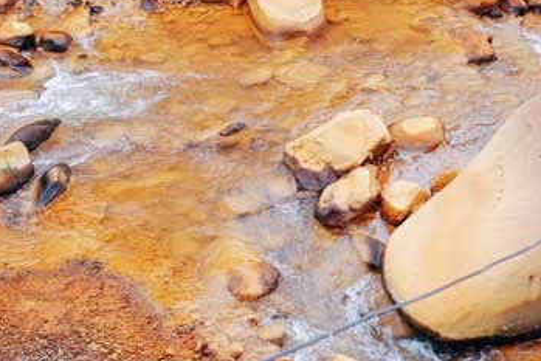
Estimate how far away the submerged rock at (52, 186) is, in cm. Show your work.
Opposite edges: (33, 202), (71, 168)
Real size ≈ 27.9 cm
Size in the image = √((71 − 33)² + (202 − 168)²) = 51 px
Focal length ≈ 840 px
Distance = focal length × real size / size in the image = 840 × 27.9 / 51 = 459.5 cm
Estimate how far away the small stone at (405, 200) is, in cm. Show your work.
Opposite edges: (385, 220), (424, 186)
Real size ≈ 27.7 cm
Size in the image = √((424 − 385)² + (220 − 186)²) = 52 px
Distance = focal length × real size / size in the image = 840 × 27.7 / 52 = 447.5 cm
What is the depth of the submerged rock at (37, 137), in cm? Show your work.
Opposite edges: (5, 143), (60, 120)
Real size ≈ 35.1 cm
Size in the image = √((60 − 5)² + (143 − 120)²) = 60 px
Distance = focal length × real size / size in the image = 840 × 35.1 / 60 = 491.4 cm
